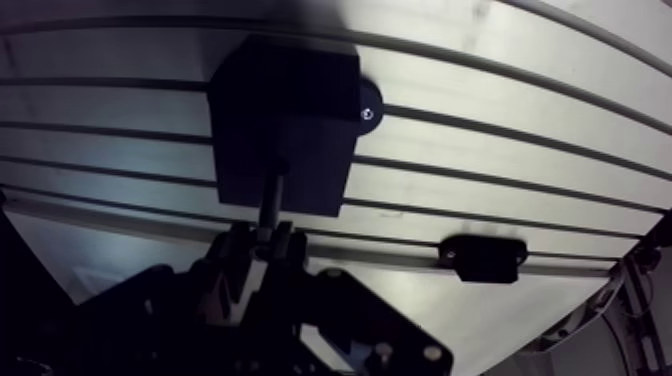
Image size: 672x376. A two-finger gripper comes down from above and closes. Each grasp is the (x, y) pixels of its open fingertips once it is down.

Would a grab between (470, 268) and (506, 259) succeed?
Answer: No

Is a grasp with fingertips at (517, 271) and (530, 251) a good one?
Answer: No

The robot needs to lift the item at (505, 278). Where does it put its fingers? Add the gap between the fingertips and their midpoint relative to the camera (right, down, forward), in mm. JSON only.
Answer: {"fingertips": [[452, 266], [520, 263]], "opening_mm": 77, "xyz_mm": [160, 68, 368]}

